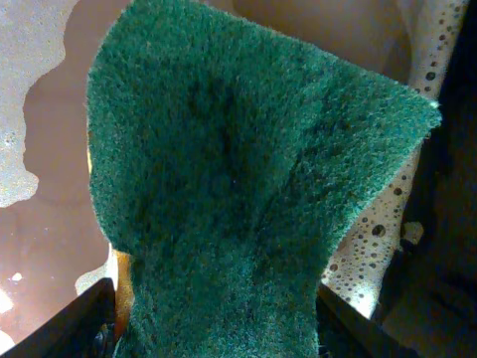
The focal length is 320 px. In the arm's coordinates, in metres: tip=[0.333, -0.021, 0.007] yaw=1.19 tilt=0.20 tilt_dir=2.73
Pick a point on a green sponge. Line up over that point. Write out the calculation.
Green sponge: at (253, 137)
Going straight down, the gripper lands at: (205, 294)
Offset right in the image ≈ 0.013 m
Offset up in the image ≈ 0.046 m
Image right, in the arm's axes = (cos(yaw), sin(yaw)) = (cos(1.19), sin(1.19)) = (0.372, 0.928)
Image up, in the arm's axes = (-sin(yaw), cos(yaw)) = (-0.928, 0.372)
Move = offset right * image right + offset up * image up = 0.013 * (0.372, 0.928) + 0.046 * (-0.928, 0.372) = (-0.038, 0.029) m
Goal = tip + move = (0.333, -0.021) + (-0.038, 0.029) = (0.295, 0.008) m
Length of the move = sqrt((-0.038)^2 + 0.029^2) = 0.048 m
Lined up before the move (within 0.02 m)? 0.048 >= 0.02, so no
